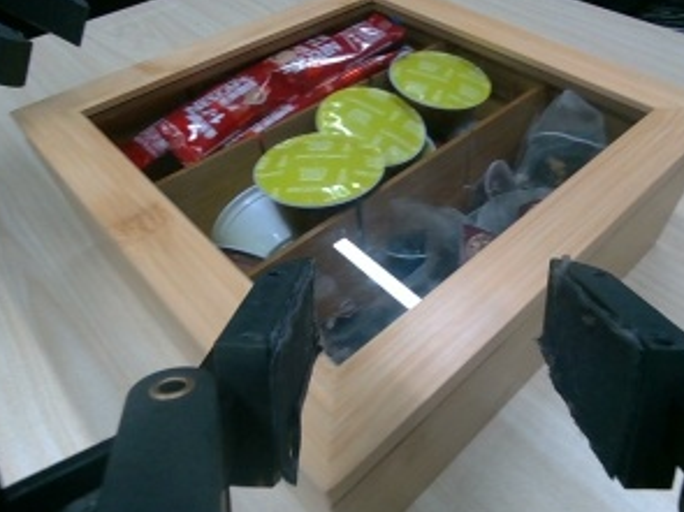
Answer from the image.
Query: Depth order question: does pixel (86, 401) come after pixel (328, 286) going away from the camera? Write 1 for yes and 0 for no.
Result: 1
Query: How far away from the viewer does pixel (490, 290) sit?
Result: 152 mm
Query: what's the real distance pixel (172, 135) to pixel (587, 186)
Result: 187 mm
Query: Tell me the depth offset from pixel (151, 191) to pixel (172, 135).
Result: 52 mm
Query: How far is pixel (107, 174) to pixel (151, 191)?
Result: 24 mm
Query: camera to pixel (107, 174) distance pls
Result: 205 mm
